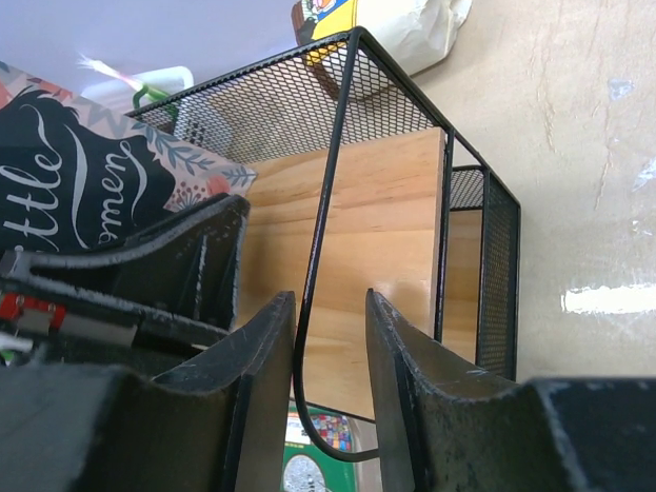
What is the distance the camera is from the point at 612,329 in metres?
0.288

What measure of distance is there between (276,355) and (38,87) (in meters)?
0.184

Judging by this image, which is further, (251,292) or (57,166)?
(251,292)

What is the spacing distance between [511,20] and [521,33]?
0.062ft

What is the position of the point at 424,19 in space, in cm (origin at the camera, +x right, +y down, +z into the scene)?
(8.2, -19.1, 34.8)

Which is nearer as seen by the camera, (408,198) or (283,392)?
(283,392)

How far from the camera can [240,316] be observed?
275 mm

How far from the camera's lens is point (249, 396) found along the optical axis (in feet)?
0.218

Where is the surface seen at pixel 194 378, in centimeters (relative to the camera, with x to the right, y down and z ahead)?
(-2.3, 2.3, 7.2)

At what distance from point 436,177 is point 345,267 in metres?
0.068

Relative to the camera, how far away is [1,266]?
14.8 centimetres

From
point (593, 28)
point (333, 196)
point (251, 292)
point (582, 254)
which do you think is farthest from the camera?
point (593, 28)

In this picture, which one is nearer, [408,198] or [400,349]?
[400,349]

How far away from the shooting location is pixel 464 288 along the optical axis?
0.341 metres

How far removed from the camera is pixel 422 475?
6.5 centimetres

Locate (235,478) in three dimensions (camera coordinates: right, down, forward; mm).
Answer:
(-15, 38, 67)

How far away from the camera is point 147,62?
0.593 meters

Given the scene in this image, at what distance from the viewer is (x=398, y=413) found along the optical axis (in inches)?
2.86

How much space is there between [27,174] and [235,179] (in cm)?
11.8

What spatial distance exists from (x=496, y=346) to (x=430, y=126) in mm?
157

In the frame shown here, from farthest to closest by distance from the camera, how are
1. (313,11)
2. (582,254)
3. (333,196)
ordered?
(313,11), (582,254), (333,196)

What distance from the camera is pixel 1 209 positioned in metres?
0.190

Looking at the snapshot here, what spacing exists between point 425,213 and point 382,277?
39 mm
